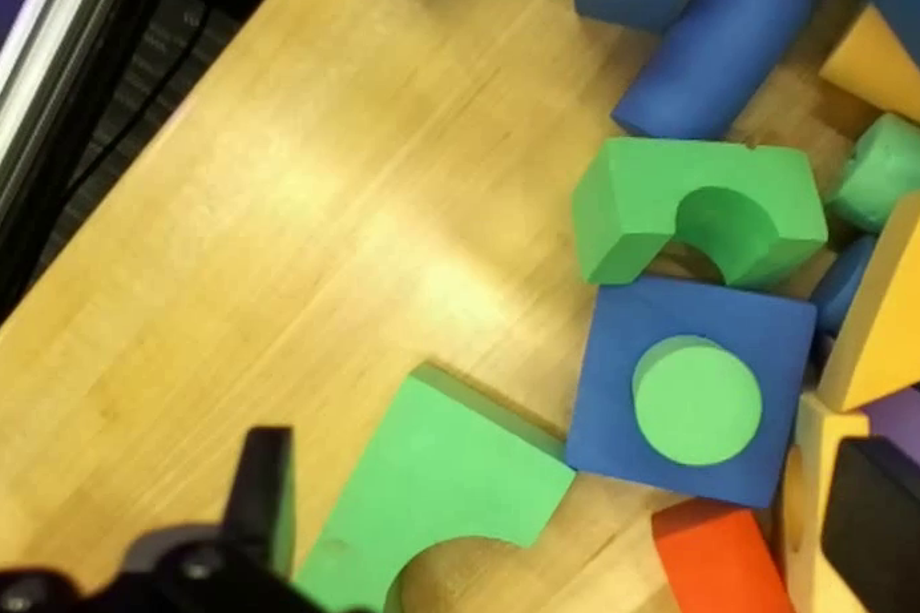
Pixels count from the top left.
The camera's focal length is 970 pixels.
From the lens, the upright green cylinder @ 698,399 is about 308 millimetres away.
Between the small green arch block @ 691,165 and the tabletop @ 333,267, the greater distance from the camera belongs to the tabletop.
From the lens, the red block @ 738,604 is about 361 millimetres away.
Side to side, the width of the upright green cylinder @ 698,399 is about 39 millimetres.
